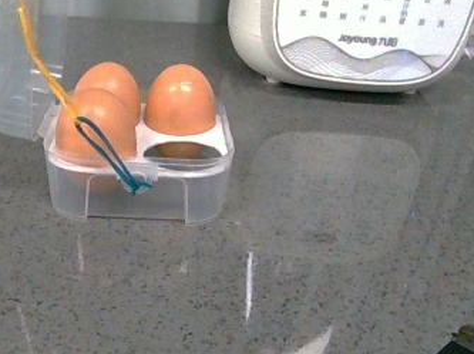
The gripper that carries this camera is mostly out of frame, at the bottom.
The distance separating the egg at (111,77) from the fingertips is 24 centimetres.
